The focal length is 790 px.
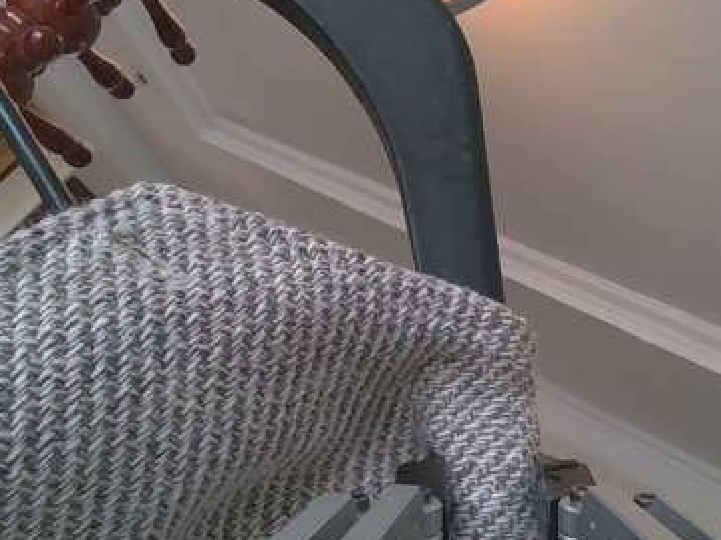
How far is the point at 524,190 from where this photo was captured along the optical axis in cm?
289.0

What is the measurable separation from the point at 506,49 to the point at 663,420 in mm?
1916

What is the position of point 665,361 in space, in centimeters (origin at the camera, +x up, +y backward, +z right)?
(-35.5, -293.0, 118.1)

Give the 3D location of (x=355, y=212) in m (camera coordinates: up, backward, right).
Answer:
(0.270, -3.780, -0.015)

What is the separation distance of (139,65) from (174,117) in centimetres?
37.5

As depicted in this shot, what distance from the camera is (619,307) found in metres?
2.97

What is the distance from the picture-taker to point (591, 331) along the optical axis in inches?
123.95

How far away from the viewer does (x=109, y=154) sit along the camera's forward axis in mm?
5095

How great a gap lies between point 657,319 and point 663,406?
1.906 feet

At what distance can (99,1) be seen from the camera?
0.82 meters

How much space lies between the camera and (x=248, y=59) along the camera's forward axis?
11.623ft

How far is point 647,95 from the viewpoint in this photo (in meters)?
2.09

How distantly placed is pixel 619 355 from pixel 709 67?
154.9cm

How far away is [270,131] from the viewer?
4.02 meters

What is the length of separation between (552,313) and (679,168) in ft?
3.71

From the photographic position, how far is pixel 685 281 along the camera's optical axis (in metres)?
2.64

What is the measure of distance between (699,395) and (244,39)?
2.37 meters

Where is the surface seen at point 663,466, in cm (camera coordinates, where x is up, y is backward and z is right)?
(-92.8, -355.1, 142.9)
